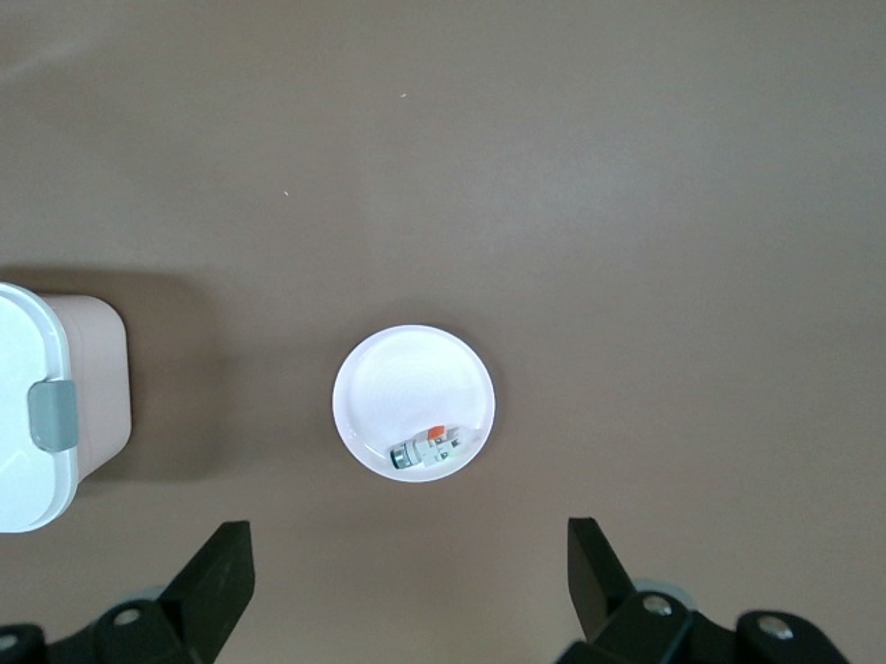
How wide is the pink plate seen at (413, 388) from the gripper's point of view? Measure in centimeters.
Around 18.5 cm.

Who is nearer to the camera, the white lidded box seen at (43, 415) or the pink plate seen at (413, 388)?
The white lidded box.

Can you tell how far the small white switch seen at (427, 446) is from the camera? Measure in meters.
Around 0.599 m.

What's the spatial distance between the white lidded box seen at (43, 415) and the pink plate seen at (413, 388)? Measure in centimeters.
Around 35.3 cm.

